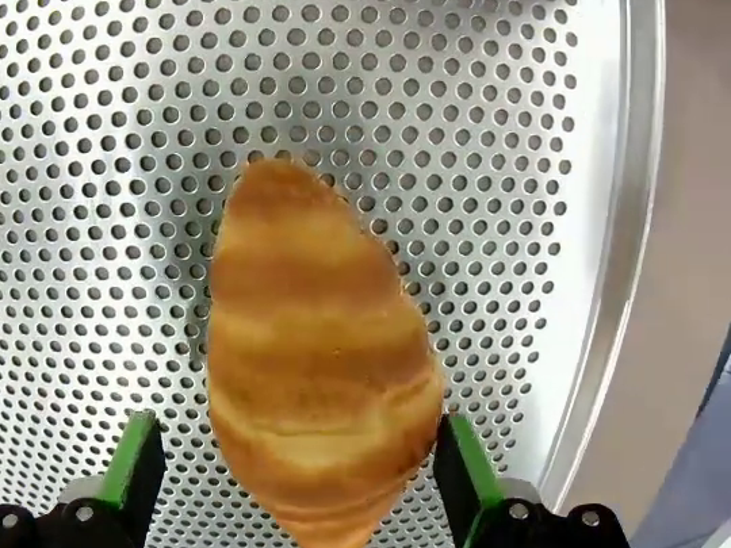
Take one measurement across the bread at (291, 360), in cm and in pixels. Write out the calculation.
Real size ≈ 6.0 cm
Edge pixels: (209, 360), (435, 360)
Apparent size = 435 - 209 = 226 px
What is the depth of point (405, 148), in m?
0.14
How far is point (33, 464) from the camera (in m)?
0.19
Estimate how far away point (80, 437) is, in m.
0.18
